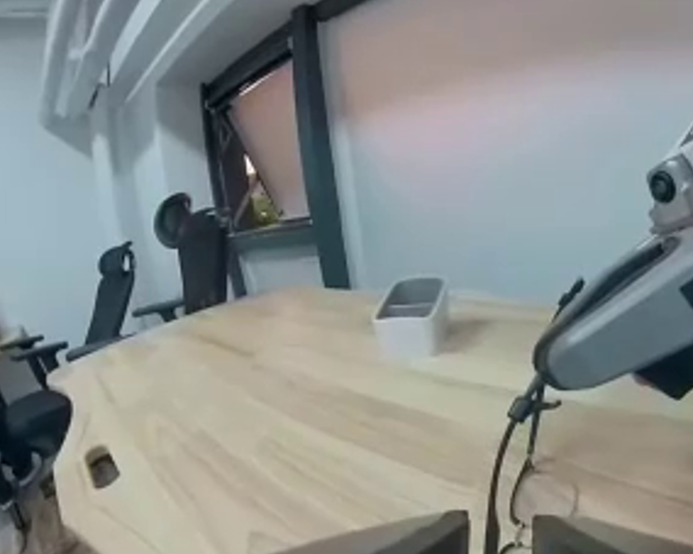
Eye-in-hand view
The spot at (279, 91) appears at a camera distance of 184.5 centimeters.
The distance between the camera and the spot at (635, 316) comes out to 10.6 centimeters.
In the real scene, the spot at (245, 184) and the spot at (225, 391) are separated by 194.1 centimeters, point to point.
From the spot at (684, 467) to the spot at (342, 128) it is 156.5 centimeters.
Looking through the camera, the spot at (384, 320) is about 52.6 centimeters away.
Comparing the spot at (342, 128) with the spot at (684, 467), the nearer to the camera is the spot at (684, 467).
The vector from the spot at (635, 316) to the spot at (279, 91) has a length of 201.7 centimeters.
